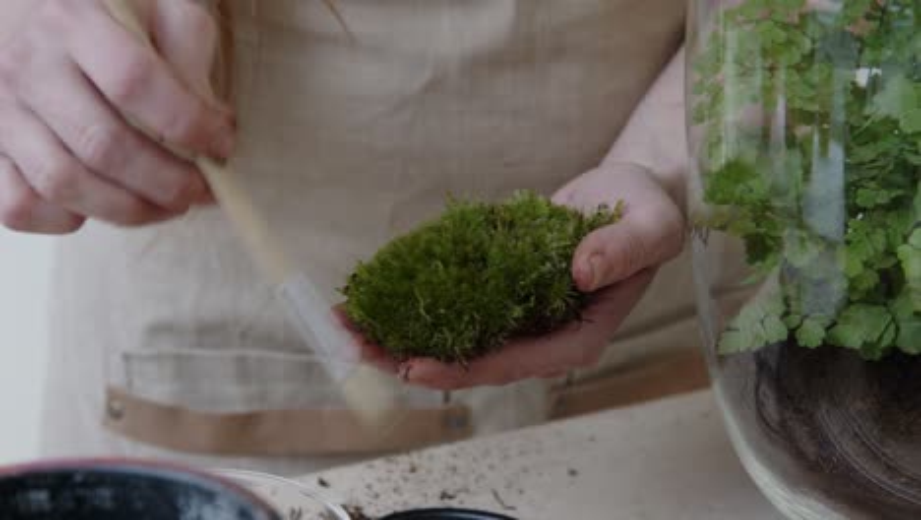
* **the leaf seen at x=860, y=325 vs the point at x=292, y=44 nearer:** the leaf seen at x=860, y=325
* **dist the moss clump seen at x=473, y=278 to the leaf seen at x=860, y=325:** 19.2 centimetres
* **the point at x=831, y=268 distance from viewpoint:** 88.4 centimetres
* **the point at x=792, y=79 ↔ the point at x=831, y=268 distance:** 8.4 centimetres
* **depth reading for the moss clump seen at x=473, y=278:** 97.2 centimetres
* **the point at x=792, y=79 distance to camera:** 88.4 centimetres
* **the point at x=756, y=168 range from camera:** 90.3 centimetres
